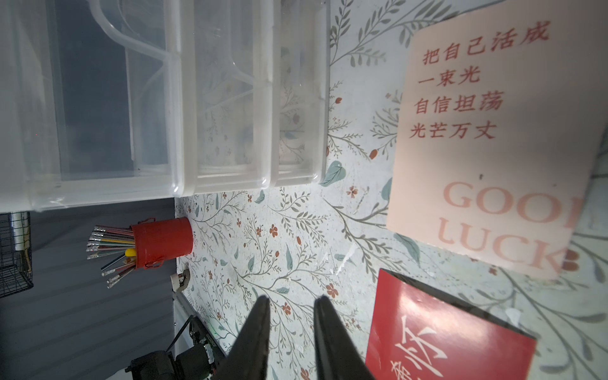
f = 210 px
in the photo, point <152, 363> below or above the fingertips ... Below
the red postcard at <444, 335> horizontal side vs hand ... Right
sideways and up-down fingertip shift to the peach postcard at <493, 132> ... Right 5 in, up 2 in
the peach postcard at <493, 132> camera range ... 5 in
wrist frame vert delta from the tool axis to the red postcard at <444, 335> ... Down 3 in
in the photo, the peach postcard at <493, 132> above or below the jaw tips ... Above
